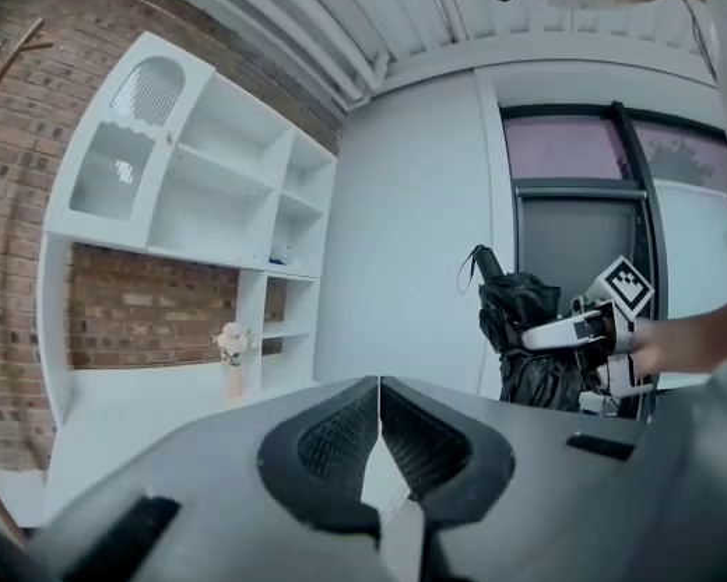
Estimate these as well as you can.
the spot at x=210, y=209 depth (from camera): 74 centimetres
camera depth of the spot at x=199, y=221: 71 centimetres
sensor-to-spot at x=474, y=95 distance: 90 centimetres
